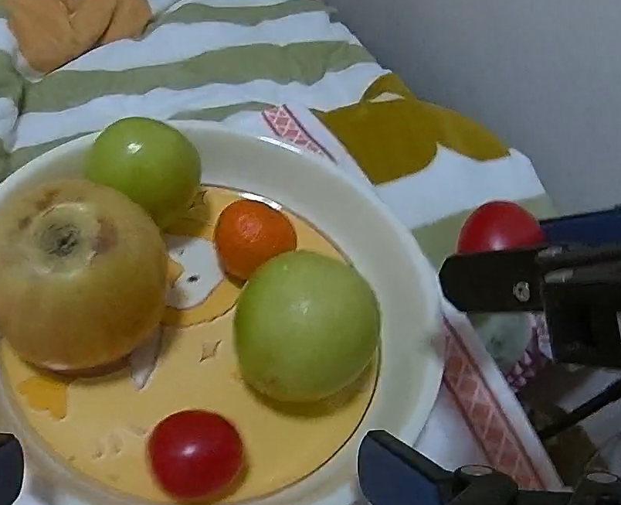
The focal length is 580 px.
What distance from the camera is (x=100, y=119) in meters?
0.621

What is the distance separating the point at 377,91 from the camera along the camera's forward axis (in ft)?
2.163

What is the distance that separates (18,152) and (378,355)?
490 mm

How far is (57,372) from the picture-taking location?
8.15 inches

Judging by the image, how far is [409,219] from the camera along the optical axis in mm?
485

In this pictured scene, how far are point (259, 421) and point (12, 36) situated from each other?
62.7 cm

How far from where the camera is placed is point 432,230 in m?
0.485

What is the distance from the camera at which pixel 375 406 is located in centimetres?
22.4

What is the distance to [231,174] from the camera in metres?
0.288

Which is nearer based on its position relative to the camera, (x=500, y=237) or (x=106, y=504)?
(x=106, y=504)

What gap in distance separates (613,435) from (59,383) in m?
0.776

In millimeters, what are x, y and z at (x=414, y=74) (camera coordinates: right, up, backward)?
(189, 309, -967)

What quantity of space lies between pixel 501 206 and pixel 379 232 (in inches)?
3.31

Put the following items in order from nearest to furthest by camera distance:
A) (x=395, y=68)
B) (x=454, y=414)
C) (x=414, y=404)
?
(x=414, y=404)
(x=454, y=414)
(x=395, y=68)

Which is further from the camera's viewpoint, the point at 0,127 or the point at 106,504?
the point at 0,127

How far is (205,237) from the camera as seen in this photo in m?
0.269

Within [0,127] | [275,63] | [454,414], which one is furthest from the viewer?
[275,63]

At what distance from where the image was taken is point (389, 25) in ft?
3.211

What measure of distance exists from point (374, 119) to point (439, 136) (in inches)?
2.52

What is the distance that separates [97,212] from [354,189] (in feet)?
0.420

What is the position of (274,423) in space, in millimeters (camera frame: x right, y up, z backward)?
(-13, -66, -217)

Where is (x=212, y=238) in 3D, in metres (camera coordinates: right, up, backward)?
(-0.046, 0.007, -0.270)

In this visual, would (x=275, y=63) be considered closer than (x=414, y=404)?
No
